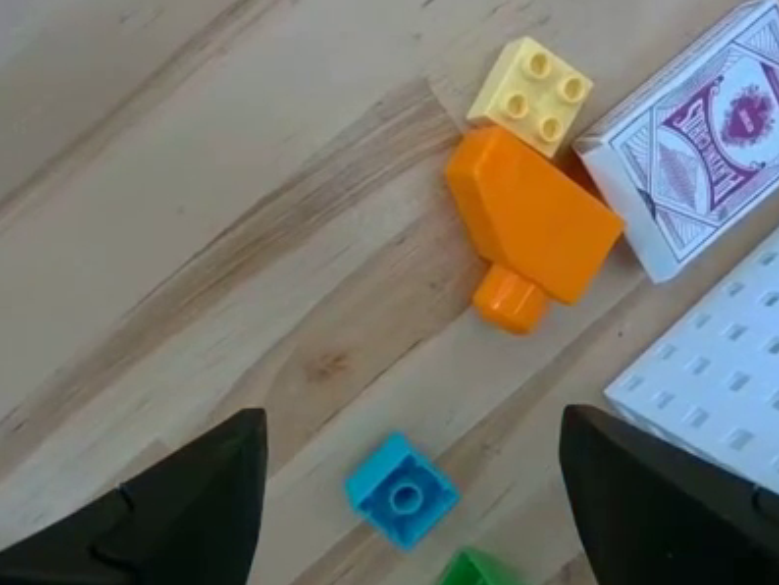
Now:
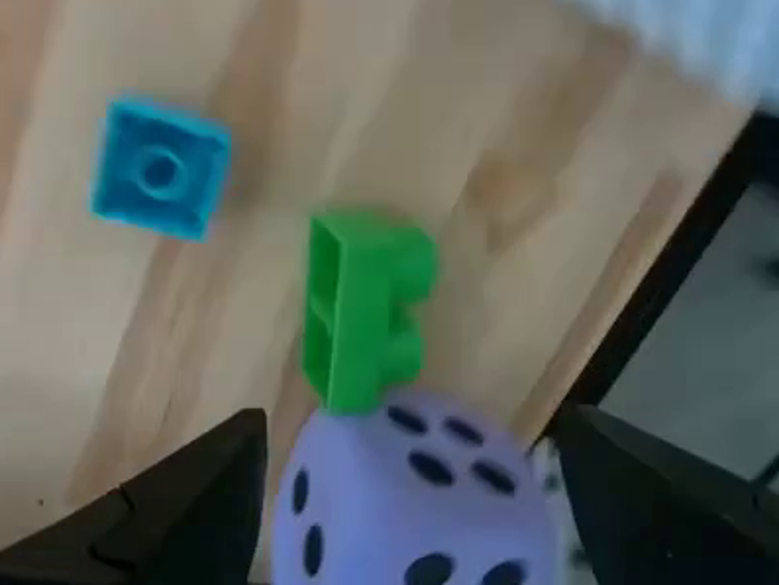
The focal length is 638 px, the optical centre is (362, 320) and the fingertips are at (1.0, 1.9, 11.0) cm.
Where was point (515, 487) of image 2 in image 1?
out of view
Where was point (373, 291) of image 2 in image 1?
out of view
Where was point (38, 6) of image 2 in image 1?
[381, 364]
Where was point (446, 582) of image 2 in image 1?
out of view
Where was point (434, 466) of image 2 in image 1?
out of view
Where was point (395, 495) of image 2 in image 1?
out of view
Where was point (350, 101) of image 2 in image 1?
[515, 488]
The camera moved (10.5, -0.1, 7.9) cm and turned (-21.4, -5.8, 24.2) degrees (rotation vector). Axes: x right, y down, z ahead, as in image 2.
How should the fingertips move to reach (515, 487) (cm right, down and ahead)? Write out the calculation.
Match in image 1: out of view, so can't triangulate
Estimated depth: about 21.8 cm
Right of the camera = (x - centre x) * depth / focal length = (515 - 362) * 21.8 / 638 = 5.2 cm
Down from the camera = (y - centre y) * depth / focal length = (487 - 320) * 21.8 / 638 = 5.7 cm
Offset = (right, down, depth) - fingertips = (5.2, 5.7, 21.8) - (1.0, 1.9, 11.0) = (4.2, 3.8, 10.8) cm
Between the fingers? no
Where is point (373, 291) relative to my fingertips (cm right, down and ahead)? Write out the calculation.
Match in image 1: out of view, so can't triangulate
Estimated depth: about 19.6 cm
Right of the camera = (x - centre x) * depth / focal length = (373 - 362) * 19.6 / 638 = 0.3 cm
Down from the camera = (y - centre y) * depth / focal length = (291 - 320) * 19.6 / 638 = -0.9 cm
Offset = (right, down, depth) - fingertips = (0.3, -0.9, 19.6) - (1.0, 1.9, 11.0) = (-0.7, -2.8, 8.6) cm
Between the fingers? no
